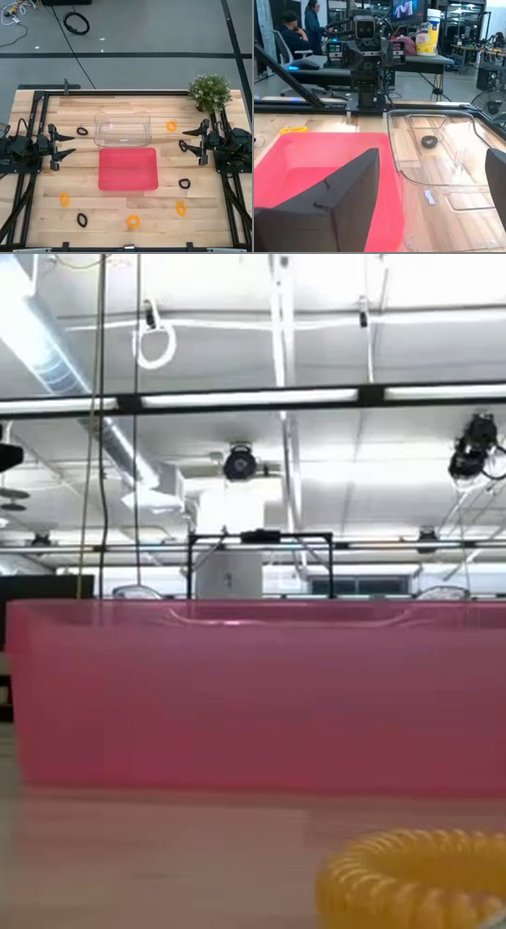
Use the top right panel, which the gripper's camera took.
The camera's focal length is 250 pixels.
### Work out how the tool tip must move in its own frame to touch the trays seen at (308, 172).
Left by 0.195m; down by 0.188m; forward by 0.276m.

